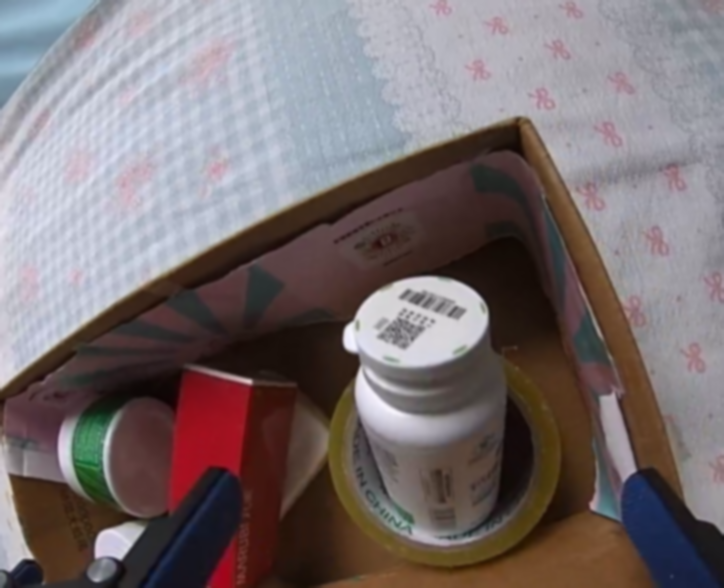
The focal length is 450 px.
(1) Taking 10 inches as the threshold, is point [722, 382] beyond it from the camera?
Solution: Nope.
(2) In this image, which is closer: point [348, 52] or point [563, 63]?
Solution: Point [563, 63].
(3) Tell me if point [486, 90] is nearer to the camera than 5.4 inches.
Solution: Nope.
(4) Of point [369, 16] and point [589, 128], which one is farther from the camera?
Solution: Point [369, 16].
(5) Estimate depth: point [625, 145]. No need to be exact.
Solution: 8 inches.
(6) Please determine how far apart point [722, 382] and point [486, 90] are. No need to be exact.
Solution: 8 inches.
